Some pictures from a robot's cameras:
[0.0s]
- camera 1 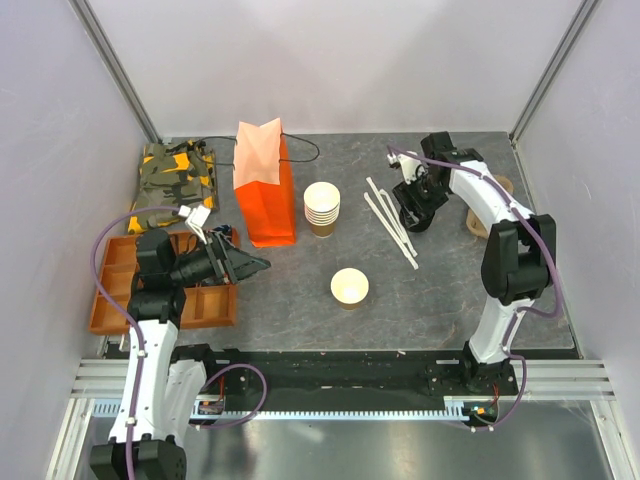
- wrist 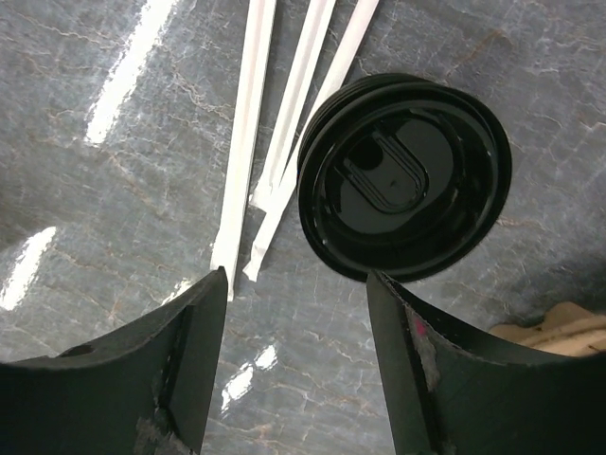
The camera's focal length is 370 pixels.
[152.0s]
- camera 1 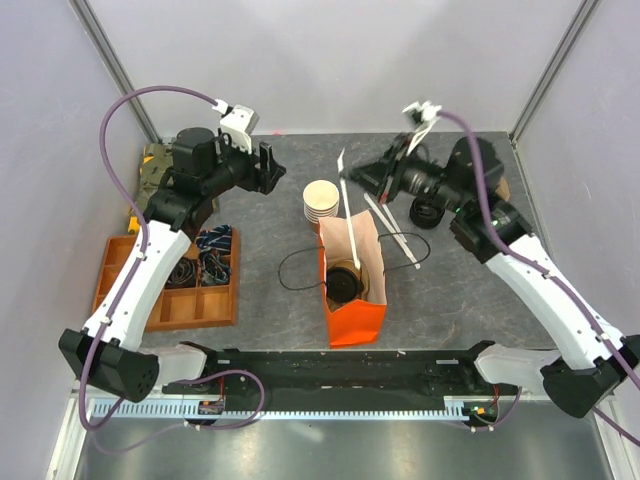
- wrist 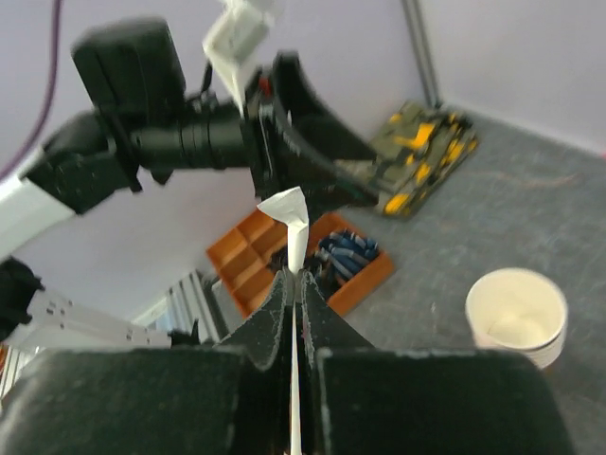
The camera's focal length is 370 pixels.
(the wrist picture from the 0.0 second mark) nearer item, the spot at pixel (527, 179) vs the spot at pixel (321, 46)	The spot at pixel (321, 46)
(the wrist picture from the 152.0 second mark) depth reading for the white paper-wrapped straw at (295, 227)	14cm
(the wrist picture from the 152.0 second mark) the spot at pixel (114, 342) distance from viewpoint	49cm
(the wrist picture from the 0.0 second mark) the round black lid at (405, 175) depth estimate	17cm
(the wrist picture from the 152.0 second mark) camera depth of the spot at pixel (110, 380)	3cm
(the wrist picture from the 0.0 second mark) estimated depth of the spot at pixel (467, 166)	17cm
